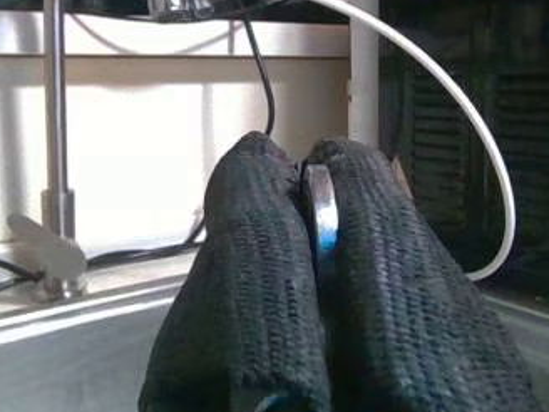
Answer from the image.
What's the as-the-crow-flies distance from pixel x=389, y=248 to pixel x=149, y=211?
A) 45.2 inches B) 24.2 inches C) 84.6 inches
B) 24.2 inches

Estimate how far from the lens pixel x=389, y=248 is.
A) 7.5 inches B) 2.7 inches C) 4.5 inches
B) 2.7 inches

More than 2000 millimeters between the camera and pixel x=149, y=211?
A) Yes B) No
B) No

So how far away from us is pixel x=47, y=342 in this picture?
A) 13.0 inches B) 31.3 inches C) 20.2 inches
C) 20.2 inches

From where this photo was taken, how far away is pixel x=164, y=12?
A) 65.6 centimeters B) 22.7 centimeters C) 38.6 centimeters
C) 38.6 centimeters

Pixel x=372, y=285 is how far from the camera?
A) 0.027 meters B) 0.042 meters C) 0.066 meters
C) 0.066 meters

